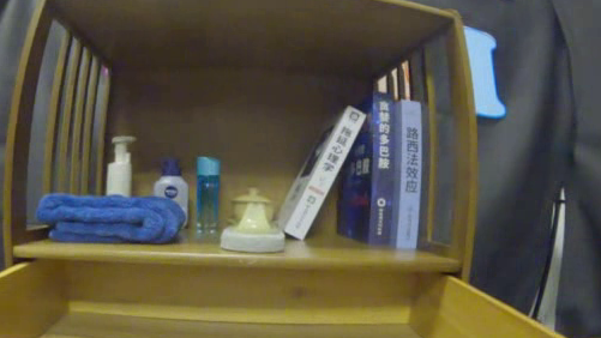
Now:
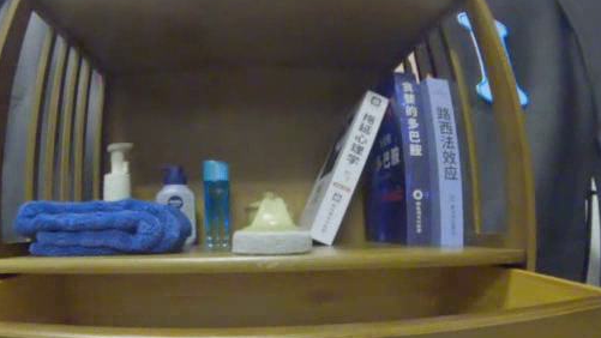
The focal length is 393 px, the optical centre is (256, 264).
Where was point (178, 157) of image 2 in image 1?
[174, 149]
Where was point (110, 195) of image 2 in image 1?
[114, 184]
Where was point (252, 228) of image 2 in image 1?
[237, 229]
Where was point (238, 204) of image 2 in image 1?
[225, 197]
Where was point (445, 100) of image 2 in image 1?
[416, 120]
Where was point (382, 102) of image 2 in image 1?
[359, 117]
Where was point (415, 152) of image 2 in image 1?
[383, 165]
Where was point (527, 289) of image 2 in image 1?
[462, 299]
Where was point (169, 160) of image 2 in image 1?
[167, 152]
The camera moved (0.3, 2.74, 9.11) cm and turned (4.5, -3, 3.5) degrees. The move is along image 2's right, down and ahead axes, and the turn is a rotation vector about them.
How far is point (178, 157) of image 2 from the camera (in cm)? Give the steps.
In image 1: (174, 149)
Lens distortion: too large to triangulate
Depth by eye ≈ 65.5 cm
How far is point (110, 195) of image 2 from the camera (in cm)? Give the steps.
In image 1: (114, 184)
Lens distortion: too large to triangulate
Depth by eye ≈ 57.7 cm
